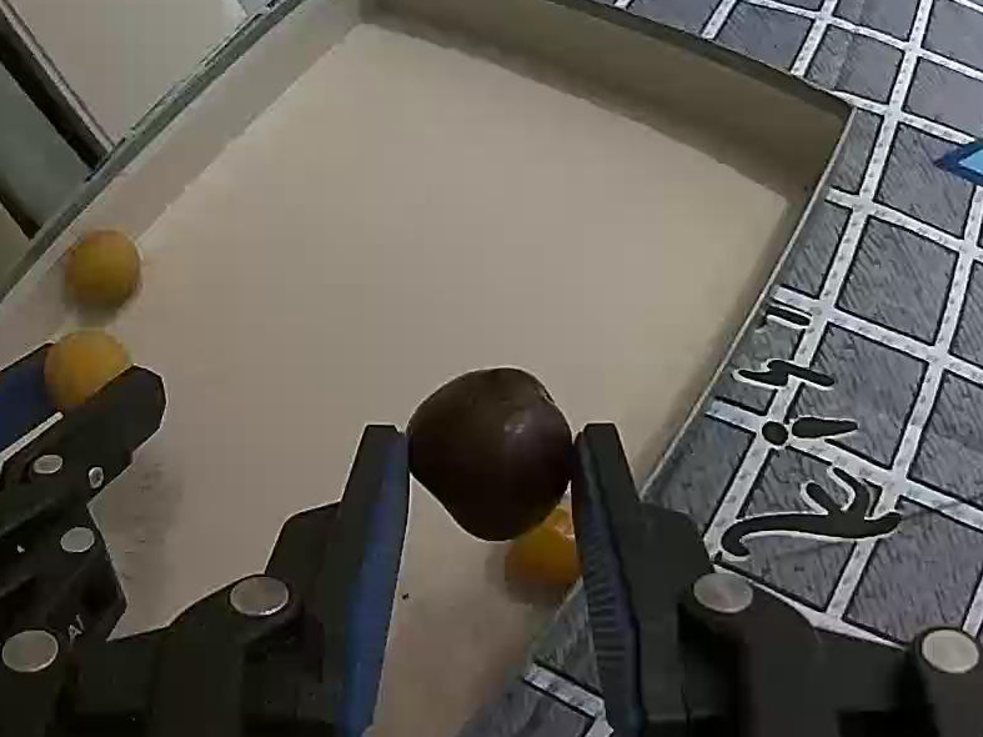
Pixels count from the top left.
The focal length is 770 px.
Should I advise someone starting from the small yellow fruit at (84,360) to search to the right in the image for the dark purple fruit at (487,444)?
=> Yes.
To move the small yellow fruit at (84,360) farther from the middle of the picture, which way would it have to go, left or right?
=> Left.
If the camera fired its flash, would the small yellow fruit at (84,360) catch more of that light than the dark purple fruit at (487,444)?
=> No.
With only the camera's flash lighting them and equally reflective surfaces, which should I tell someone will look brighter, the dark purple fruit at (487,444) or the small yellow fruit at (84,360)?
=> The dark purple fruit.
